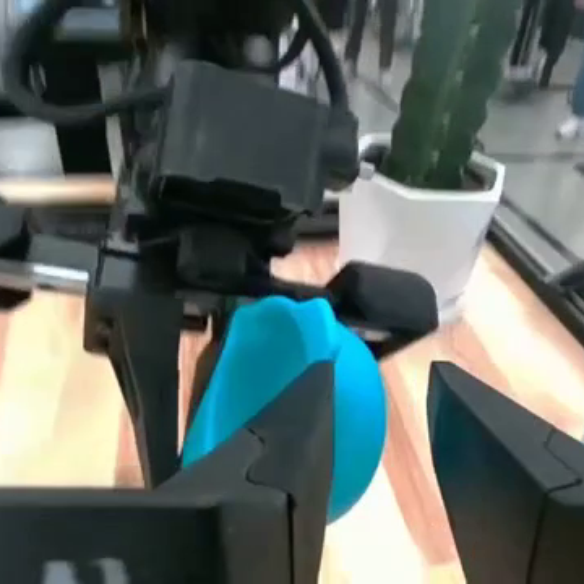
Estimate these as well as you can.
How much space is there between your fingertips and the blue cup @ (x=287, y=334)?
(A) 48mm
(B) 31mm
(B) 31mm
